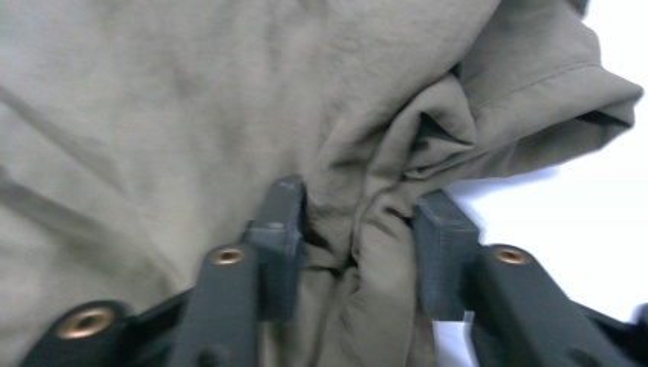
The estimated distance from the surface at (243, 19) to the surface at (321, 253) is 8cm.
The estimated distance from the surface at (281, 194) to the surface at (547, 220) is 10cm.
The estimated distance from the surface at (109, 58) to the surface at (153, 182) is 6cm.
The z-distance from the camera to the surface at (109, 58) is 13cm.
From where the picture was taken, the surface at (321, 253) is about 9cm away.
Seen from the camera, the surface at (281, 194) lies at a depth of 9cm.
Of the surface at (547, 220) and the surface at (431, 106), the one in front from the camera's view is the surface at (431, 106).
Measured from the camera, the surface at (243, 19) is 11cm away.
